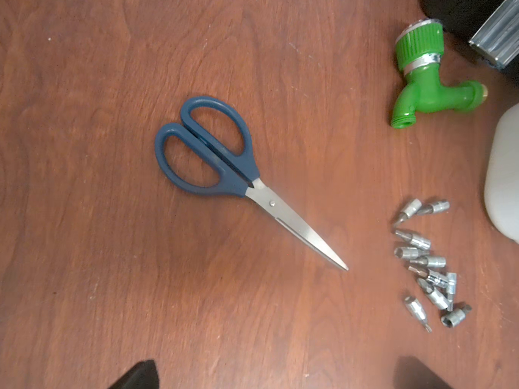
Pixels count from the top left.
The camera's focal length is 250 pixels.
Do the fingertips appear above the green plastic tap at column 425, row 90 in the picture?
no
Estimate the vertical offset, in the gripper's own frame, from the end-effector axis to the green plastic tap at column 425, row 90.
up: 8.3 cm
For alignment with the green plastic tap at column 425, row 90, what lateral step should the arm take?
right: 12.9 cm
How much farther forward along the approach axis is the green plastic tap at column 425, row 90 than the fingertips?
roughly 18.8 cm
